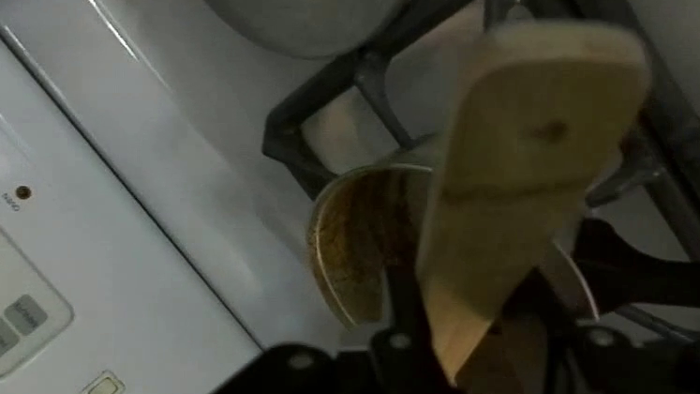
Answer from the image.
closest to cam between the pot near <352, 245> and the spot at <512, 255>? Reply in plain English. -> That would be the spot at <512, 255>.
Please report the distance between the lens and the spot at <99, 17>. (in cm) Reply in plain English. -> 47.7 cm.
I'd like to know the distance between the spot at <401, 75> and the spot at <448, 38>. (in cm) Reply in plain English. -> Approximately 4.0 cm.
